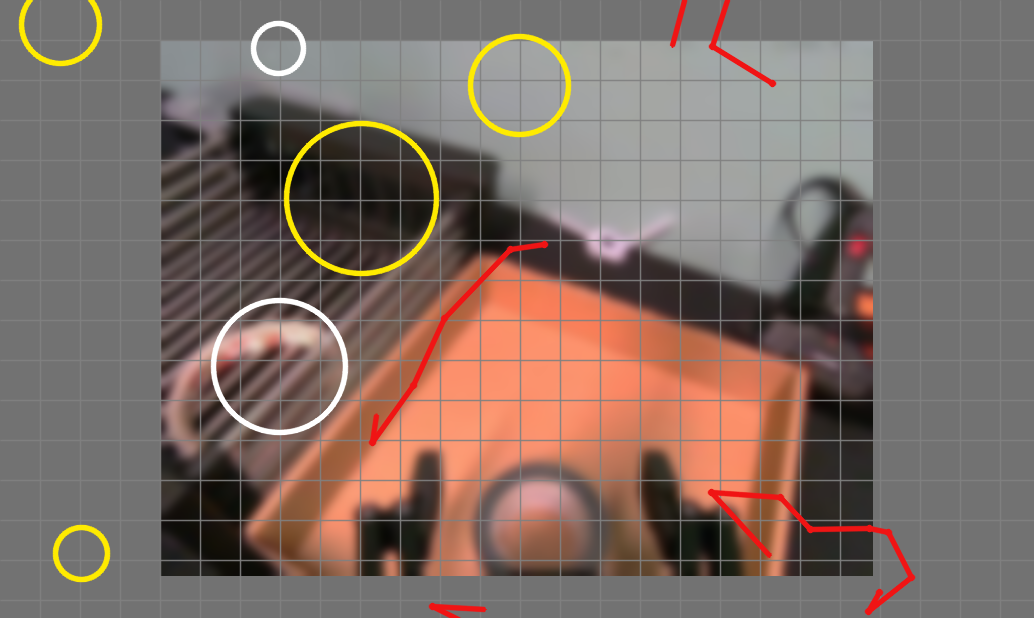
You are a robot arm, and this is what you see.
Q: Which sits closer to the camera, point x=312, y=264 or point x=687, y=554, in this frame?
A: point x=687, y=554
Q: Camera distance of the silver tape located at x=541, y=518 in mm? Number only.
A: 247
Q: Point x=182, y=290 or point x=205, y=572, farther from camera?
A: point x=182, y=290
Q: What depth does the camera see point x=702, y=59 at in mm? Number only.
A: 284
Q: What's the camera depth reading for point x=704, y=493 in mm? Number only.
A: 255
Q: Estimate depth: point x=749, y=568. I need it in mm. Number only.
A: 215
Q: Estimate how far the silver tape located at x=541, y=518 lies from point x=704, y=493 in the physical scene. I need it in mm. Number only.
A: 84
